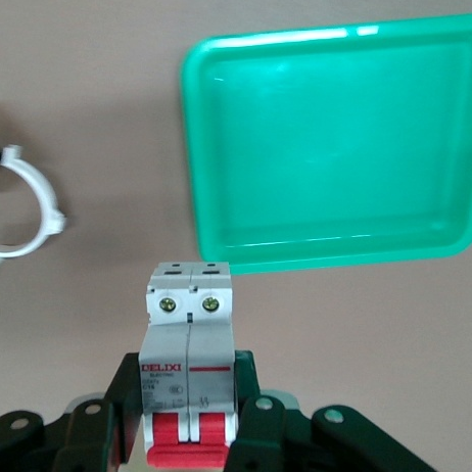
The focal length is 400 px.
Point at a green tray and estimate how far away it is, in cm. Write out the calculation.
Position in the image: (341, 142)
Endpoints: (344, 26), (364, 261)
Apparent size = sqrt((364 - 344)**2 + (261 - 26)**2) = 236 px
True size ~ 26.2 cm
Depth = focal length * true size / apparent size = 400 * 26.2 / 236 = 44.4 cm
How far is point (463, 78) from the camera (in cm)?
42.6
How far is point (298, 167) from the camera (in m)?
0.460
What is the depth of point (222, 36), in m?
0.387
